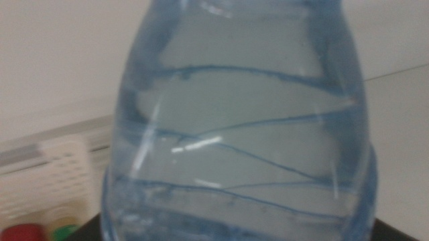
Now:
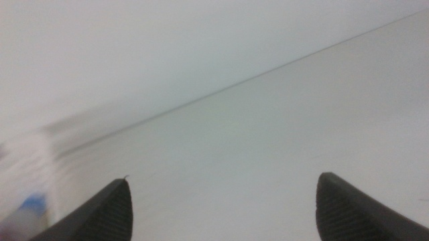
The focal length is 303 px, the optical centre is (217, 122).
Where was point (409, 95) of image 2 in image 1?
out of view
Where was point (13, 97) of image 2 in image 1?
[50, 87]
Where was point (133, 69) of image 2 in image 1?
hidden
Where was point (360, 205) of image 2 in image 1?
on the gripper
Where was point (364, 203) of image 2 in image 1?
on the gripper
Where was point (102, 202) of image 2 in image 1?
on the gripper
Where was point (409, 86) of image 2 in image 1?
out of view
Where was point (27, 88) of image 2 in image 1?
[67, 79]
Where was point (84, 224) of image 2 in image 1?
on the gripper
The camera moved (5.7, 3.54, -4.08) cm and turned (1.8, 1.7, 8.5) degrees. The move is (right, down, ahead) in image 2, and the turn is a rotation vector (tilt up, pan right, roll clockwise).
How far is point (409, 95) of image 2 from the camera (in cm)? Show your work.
Same point in image 1: out of view, so can't triangulate
Depth by eye ≈ 53.5 cm
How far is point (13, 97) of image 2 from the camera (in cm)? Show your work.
Same point in image 1: (50, 87)
Lens distortion: small
Corrected for the turn = (50, 87) rotated by (-1.8, -1.7, -8.5) degrees = (36, 122)
Shift in y = 122 − 97 = 25 px
Pixels from centre = 122 − 122 = 0 px
Depth = (focal length × move down − pixels from centre × move ahead) / shift = (303 × 3.54 − 0 × (-4.08)) / 25 = (1072.62 − 0) / 25 = 1072.62 / 25 = 42.9 cm
